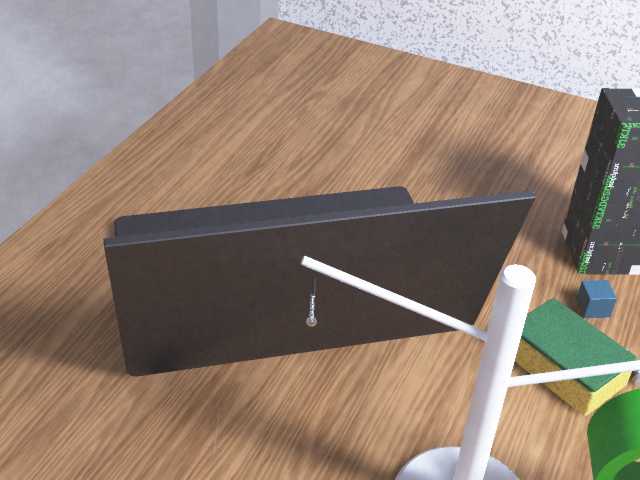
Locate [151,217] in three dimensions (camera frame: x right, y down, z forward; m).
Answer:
(-0.188, -0.025, 0.992)

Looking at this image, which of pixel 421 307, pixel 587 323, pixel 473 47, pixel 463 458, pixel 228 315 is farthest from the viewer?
pixel 473 47

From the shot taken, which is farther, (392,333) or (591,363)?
(392,333)

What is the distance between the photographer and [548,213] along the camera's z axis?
1.05 metres

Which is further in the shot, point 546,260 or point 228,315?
point 546,260

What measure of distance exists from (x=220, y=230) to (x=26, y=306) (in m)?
0.33

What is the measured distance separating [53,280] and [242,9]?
1114mm

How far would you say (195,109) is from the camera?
1190 millimetres

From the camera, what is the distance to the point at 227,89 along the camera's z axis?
1233 mm

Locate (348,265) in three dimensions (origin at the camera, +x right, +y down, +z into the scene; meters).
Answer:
(0.024, 0.021, 0.744)

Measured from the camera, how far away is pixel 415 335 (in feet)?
2.89

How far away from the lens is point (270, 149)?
1.12 meters

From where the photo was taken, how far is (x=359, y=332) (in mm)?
850

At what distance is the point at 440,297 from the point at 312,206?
0.25m

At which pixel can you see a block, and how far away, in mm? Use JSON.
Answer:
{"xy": [596, 299], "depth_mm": 896}

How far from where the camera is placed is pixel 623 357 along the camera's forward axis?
82.0 cm

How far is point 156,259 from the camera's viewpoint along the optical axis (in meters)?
0.68

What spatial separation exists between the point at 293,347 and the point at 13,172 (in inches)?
60.62
